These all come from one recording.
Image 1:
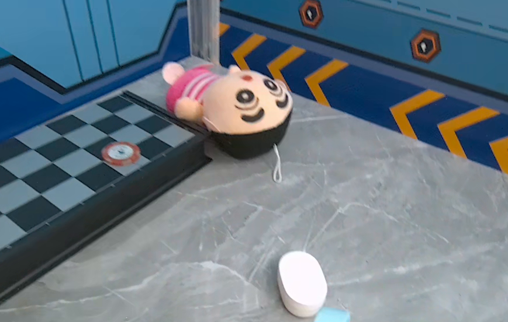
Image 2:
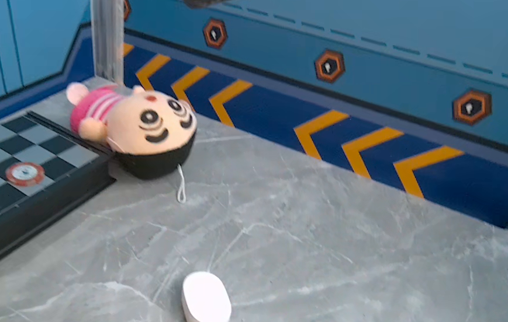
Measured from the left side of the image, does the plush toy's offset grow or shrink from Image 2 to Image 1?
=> Grow.
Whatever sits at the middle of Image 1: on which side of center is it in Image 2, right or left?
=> Left.
